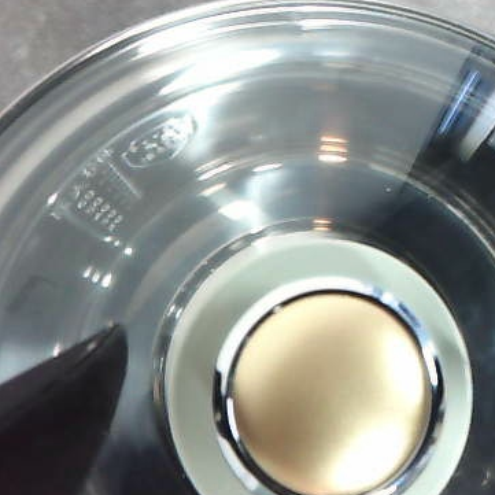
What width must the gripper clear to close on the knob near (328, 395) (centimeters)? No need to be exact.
around 4 cm
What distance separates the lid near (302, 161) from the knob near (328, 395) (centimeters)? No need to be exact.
around 11 cm
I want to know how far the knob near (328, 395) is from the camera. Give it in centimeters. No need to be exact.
around 13 cm
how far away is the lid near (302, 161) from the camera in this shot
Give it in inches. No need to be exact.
around 9 in
